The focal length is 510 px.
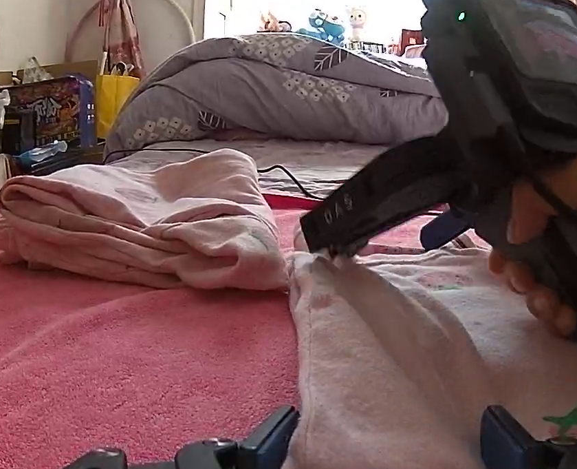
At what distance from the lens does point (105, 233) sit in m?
0.299

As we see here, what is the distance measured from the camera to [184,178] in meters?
0.423

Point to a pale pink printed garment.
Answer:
[390, 374]

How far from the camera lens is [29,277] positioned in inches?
11.84

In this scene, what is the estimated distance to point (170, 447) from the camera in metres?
0.147

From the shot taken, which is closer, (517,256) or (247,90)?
(517,256)

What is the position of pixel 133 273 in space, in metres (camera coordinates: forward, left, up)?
(0.288, 0.090, -0.020)

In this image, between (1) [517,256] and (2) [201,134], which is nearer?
(1) [517,256]

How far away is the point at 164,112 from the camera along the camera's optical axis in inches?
40.70

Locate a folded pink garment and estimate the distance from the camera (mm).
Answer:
(135, 223), 317 mm

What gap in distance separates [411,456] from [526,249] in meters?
0.108

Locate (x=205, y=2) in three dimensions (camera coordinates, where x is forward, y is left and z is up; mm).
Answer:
(2409, 463, 1172)

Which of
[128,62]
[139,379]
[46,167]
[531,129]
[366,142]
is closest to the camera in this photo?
[531,129]

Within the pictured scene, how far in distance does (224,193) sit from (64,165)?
1.704 m

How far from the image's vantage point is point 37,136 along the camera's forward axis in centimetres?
181.1

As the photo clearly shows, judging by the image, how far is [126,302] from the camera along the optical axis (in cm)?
26.0

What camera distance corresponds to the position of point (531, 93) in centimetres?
14.9

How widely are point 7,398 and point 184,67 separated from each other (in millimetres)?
1011

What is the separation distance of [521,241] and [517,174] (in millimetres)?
34
